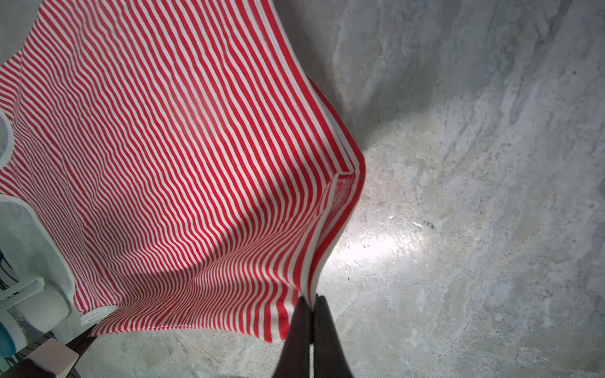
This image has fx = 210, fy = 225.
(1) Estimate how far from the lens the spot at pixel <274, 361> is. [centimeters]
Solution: 6.5 centimeters.
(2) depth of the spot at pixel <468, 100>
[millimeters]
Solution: 139 millimeters.
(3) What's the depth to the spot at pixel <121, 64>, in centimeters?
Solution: 21.0 centimeters.
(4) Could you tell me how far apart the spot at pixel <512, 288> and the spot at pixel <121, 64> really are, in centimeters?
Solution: 38.9 centimeters.
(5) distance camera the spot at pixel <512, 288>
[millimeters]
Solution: 161 millimeters.
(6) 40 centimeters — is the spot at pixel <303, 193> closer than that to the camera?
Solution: Yes.
